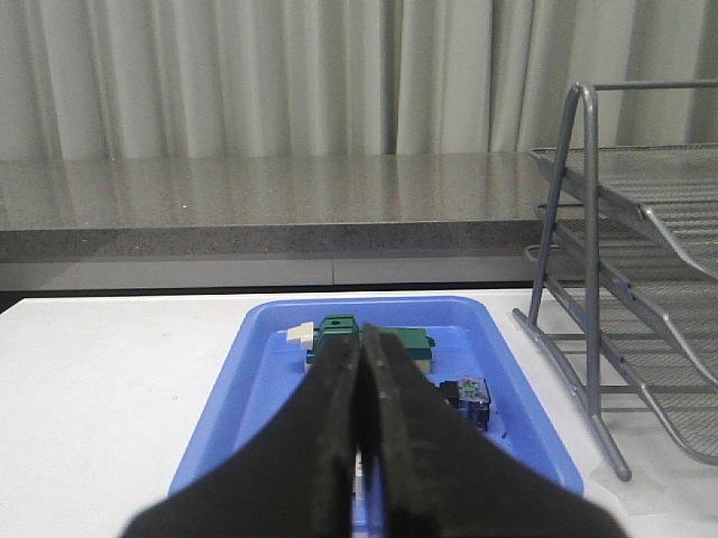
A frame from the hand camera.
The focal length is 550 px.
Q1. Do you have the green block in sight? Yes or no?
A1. yes

